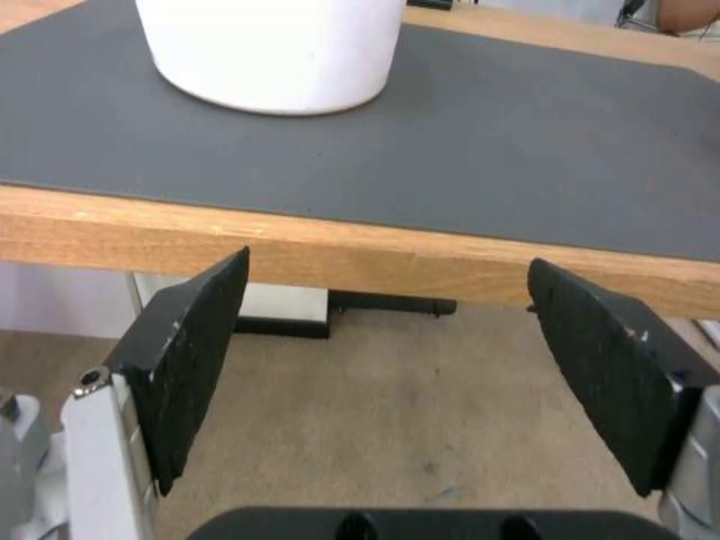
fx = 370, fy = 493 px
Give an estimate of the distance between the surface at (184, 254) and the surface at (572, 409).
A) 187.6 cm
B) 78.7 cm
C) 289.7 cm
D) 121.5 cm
D
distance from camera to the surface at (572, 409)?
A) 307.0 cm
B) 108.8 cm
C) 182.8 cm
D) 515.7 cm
B
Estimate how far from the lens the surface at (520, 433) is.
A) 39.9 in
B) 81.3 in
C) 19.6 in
A
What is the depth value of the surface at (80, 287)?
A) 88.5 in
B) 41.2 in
B
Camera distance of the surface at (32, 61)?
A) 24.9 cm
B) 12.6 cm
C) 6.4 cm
A
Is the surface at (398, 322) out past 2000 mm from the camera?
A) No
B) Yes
A
